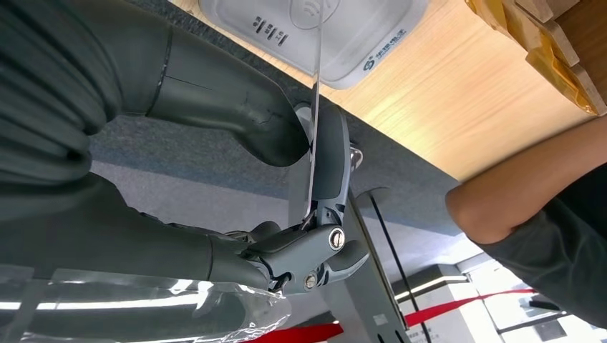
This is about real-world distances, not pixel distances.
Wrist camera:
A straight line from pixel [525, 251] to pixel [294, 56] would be nineteen inches long.
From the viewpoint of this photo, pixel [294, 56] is eight inches away.
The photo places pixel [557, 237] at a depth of eighteen inches.
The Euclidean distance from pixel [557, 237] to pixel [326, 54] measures nineteen inches.
